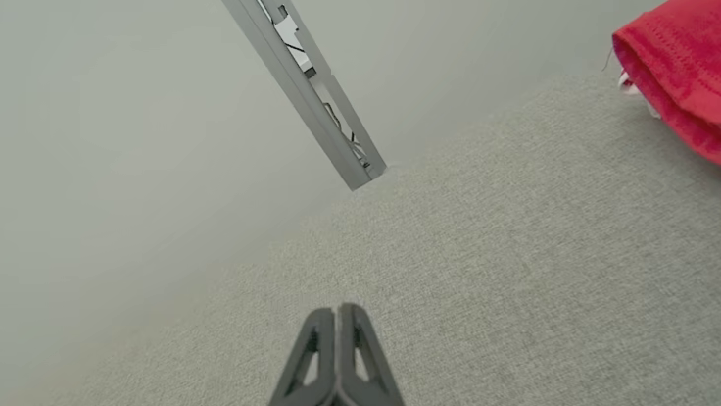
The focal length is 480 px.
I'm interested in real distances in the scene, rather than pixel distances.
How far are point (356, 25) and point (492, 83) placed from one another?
198mm

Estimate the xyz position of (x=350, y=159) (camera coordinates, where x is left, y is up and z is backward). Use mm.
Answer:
(15, 62, -710)

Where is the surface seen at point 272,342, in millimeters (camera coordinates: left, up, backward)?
(55, -88, -294)

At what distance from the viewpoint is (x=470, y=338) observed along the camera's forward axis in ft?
0.70

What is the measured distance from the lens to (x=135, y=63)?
0.62 metres

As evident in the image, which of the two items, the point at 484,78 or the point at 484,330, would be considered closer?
the point at 484,330

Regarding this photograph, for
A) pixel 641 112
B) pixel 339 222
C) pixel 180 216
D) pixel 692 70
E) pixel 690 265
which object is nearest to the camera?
pixel 690 265

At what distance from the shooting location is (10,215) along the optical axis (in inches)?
27.68

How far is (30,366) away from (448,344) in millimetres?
953

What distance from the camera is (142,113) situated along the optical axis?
65.2cm

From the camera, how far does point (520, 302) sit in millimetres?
216

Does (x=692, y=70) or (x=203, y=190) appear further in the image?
(x=203, y=190)

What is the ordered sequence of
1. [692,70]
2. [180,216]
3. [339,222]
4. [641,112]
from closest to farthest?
[692,70]
[641,112]
[339,222]
[180,216]

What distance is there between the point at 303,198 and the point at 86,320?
18.10 inches

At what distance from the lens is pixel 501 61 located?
0.65 metres

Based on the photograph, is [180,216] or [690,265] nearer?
[690,265]

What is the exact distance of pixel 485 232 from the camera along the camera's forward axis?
10.55 inches

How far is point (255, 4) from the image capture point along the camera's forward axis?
60.3 centimetres

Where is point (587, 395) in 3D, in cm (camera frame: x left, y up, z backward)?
(-8.0, -6.8, -16.8)

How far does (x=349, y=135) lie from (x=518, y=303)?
50.9 centimetres

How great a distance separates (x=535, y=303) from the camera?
211mm

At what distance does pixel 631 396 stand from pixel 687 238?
7.6 centimetres

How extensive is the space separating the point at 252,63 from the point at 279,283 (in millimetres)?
382
